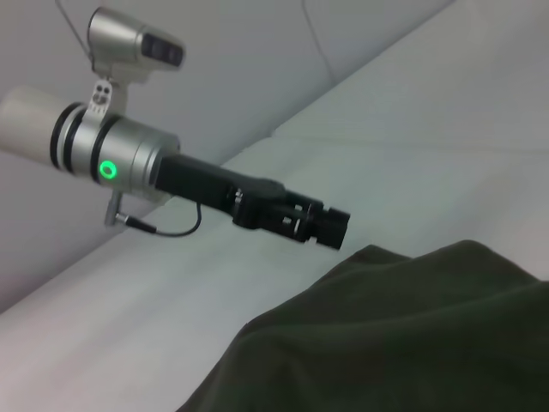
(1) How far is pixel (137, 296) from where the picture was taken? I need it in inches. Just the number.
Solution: 24.8
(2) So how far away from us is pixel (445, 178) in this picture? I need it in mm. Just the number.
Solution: 547
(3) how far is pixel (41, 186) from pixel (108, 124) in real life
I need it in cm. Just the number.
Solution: 44.8
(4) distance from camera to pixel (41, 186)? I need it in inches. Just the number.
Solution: 31.9
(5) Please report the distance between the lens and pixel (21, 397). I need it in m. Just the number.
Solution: 0.547
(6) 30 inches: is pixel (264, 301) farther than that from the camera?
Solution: no
